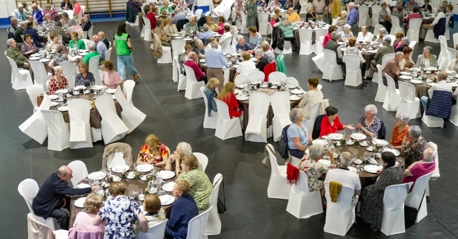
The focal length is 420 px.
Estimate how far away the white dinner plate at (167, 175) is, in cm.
527.7
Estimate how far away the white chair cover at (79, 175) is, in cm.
543.8
